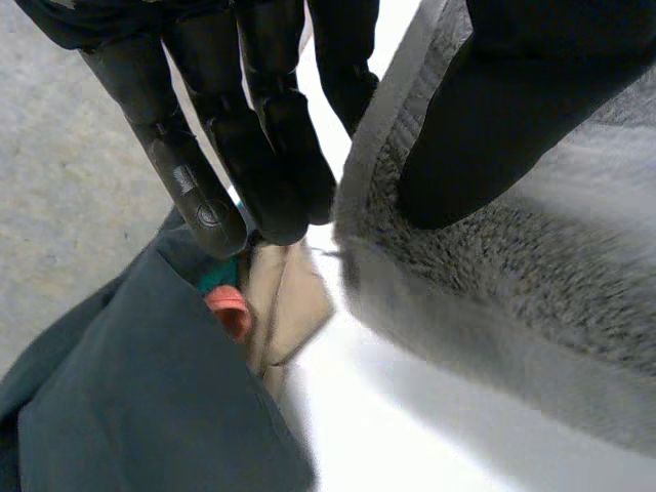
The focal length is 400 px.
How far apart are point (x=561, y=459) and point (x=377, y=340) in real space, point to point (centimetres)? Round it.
13cm or so.
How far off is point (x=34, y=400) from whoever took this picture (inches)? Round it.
About 10in from the camera.
